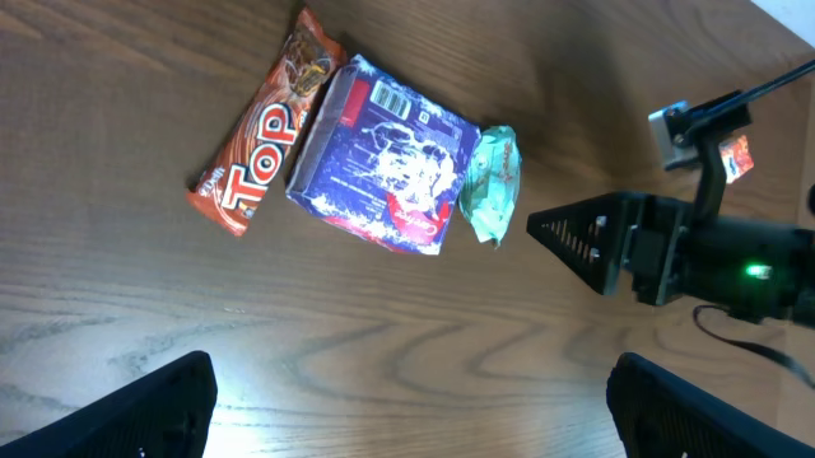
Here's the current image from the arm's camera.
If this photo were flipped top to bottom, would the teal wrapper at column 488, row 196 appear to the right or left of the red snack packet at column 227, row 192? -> Right
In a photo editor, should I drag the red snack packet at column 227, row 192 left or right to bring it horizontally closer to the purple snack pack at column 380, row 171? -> Right
